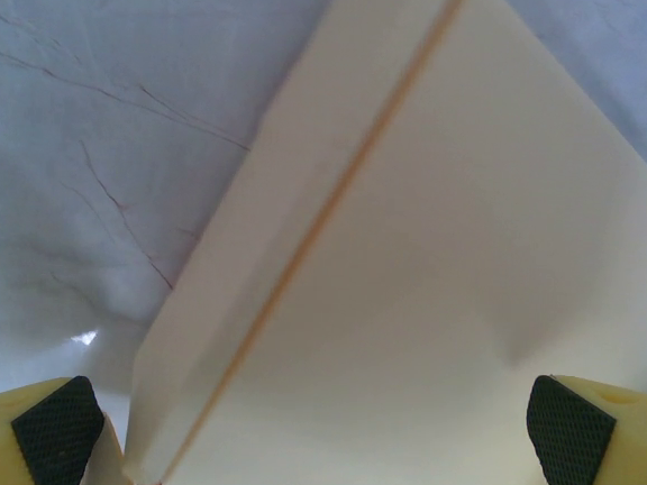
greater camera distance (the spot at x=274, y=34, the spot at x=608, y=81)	the spot at x=608, y=81
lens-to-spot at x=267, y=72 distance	0.100 m
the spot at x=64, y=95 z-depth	0.086 m
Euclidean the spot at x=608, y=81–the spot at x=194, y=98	0.128 m
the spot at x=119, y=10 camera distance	0.085 m
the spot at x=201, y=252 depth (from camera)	0.106 m
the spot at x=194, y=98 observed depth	0.096 m
